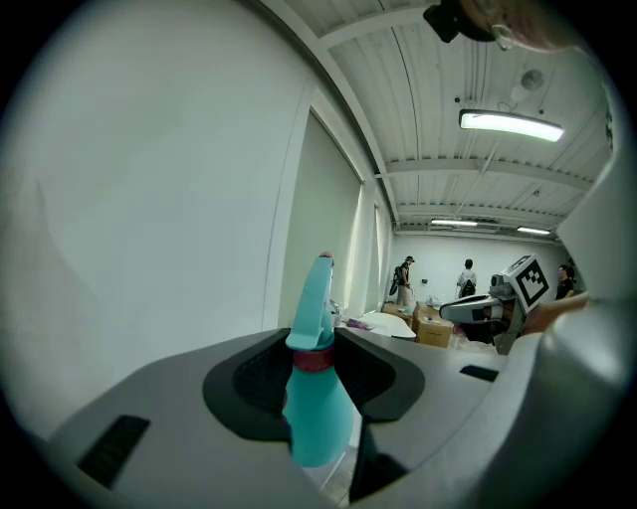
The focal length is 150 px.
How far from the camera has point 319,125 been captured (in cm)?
113.1

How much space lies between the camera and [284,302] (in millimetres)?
927

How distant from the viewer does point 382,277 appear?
3.28 metres

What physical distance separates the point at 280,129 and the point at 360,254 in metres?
1.77

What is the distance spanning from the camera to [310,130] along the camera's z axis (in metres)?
1.02

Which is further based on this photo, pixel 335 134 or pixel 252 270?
pixel 335 134

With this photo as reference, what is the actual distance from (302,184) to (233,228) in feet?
2.27

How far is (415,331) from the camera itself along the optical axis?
219.6 centimetres

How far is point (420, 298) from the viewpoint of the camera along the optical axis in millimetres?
3819

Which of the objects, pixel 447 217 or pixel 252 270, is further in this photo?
pixel 447 217

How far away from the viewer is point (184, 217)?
1.111 feet

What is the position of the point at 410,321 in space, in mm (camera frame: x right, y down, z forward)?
(1573, 1123, 2192)

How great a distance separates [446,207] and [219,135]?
14.132ft

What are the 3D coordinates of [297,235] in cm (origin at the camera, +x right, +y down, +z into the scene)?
(-14.0, -13.9, 100.1)

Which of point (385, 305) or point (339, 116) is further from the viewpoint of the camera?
point (385, 305)

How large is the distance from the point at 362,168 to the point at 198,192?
79.23 inches

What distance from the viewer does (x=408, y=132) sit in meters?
1.36
